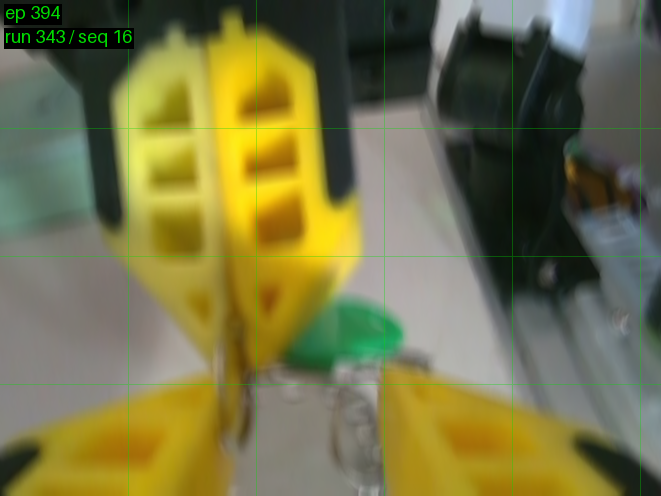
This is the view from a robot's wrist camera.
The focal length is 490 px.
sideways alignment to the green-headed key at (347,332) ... Right by 1.0 centimetres.
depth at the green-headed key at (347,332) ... 10.9 centimetres.
